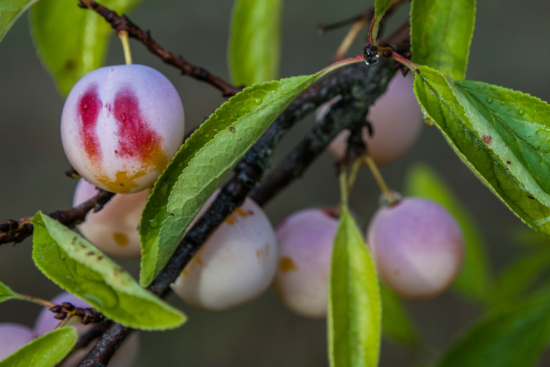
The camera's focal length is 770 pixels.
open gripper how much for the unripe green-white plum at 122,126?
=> That'd be about 26 mm.
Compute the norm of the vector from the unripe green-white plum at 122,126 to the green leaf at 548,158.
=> Close to 85 mm.
